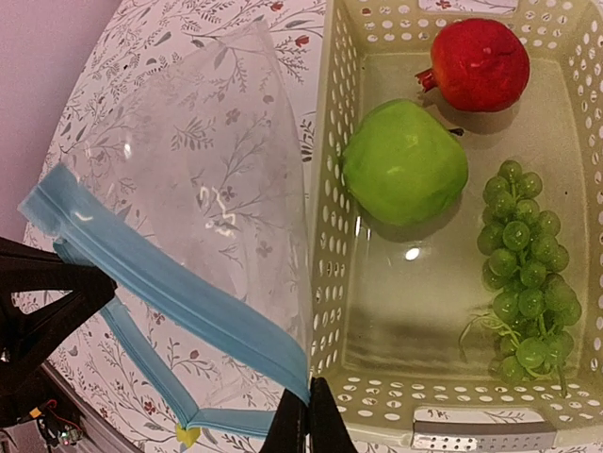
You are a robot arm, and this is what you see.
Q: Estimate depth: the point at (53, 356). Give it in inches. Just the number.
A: 13.4
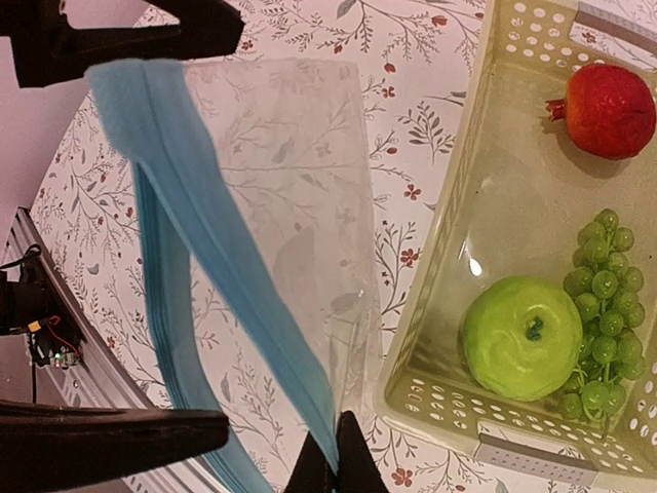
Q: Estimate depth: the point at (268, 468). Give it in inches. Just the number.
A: 10.4
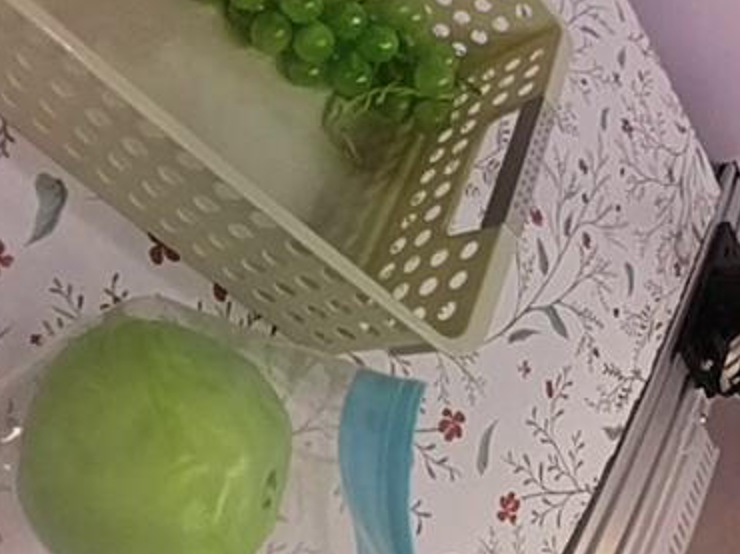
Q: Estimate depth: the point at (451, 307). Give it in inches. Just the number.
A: 9.9
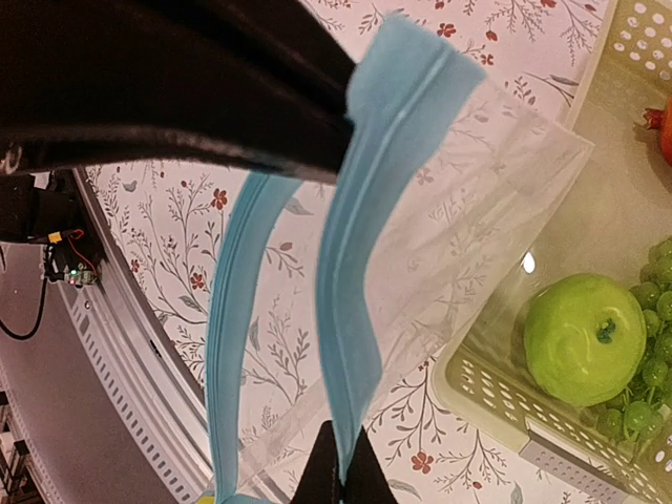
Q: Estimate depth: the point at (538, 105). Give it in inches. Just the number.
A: 9.0
